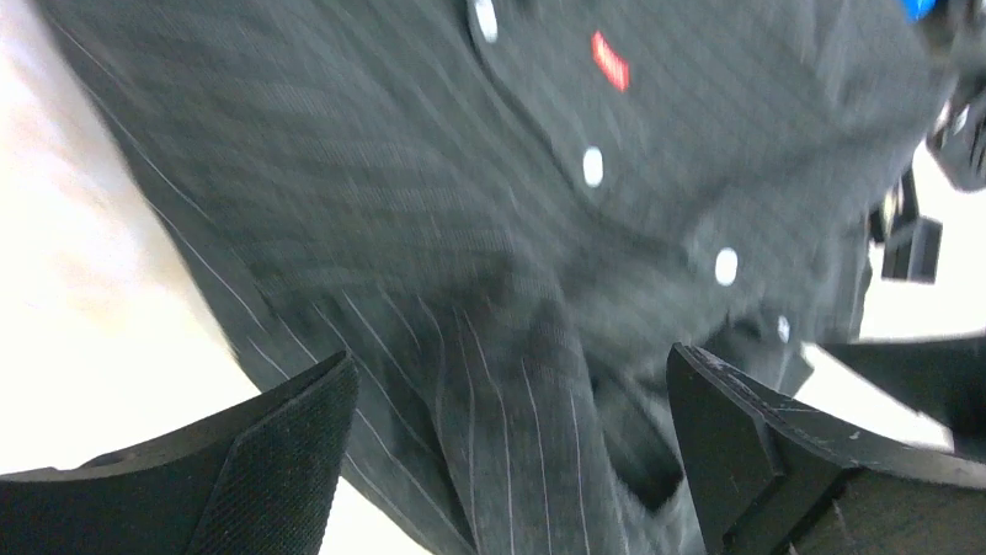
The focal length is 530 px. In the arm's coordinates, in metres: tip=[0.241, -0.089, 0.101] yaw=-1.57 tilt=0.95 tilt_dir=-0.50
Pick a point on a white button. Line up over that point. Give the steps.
White button: at (595, 159)
Going straight down, the gripper lands at: (411, 325)
Error right in the image: about 0.092 m
Error up in the image: about 0.074 m
Image right, in the arm's axes = (cos(yaw), sin(yaw)) = (cos(-1.57), sin(-1.57)) = (0.001, -1.000)
Image up, in the arm's axes = (-sin(yaw), cos(yaw)) = (1.000, 0.001)
Move = error right * image right + error up * image up = 0.092 * (0.001, -1.000) + 0.074 * (1.000, 0.001) = (0.074, -0.092) m
Goal = tip + move = (0.241, -0.089) + (0.074, -0.092) = (0.315, -0.181) m
Distance to move = sqrt(0.074^2 + (-0.092)^2) = 0.118 m
Lined up before moving (within 0.02 m)? 0.118 >= 0.02, so no
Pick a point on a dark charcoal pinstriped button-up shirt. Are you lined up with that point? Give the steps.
Dark charcoal pinstriped button-up shirt: at (496, 190)
Going straight down, the gripper lands at: (411, 325)
Error right in the image: about 0.039 m
Error up in the image: about 0.056 m
Image right, in the arm's axes = (cos(yaw), sin(yaw)) = (cos(-1.57), sin(-1.57)) = (0.001, -1.000)
Image up, in the arm's axes = (-sin(yaw), cos(yaw)) = (1.000, 0.001)
Move = error right * image right + error up * image up = 0.039 * (0.001, -1.000) + 0.056 * (1.000, 0.001) = (0.056, -0.039) m
Goal = tip + move = (0.241, -0.089) + (0.056, -0.039) = (0.297, -0.128) m
Distance to move = sqrt(0.056^2 + (-0.039)^2) = 0.068 m
Lined up (within 0.02 m)? 0.068 >= 0.02, so no
